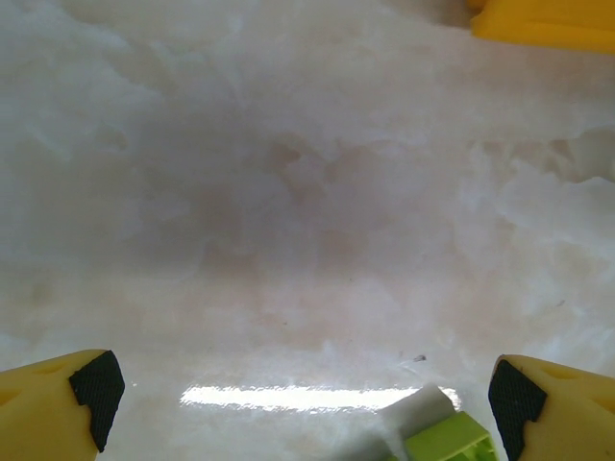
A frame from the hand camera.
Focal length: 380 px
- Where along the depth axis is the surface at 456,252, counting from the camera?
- about 173 millimetres
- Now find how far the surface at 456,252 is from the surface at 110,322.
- about 152 millimetres
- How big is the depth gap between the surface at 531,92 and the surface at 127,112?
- about 28 millimetres
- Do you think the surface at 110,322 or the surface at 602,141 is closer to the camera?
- the surface at 110,322
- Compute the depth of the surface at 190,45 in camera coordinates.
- about 150 millimetres
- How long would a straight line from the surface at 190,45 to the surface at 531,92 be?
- about 155 millimetres
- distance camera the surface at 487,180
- about 174 millimetres
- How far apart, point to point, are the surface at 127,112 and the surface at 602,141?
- about 218 millimetres
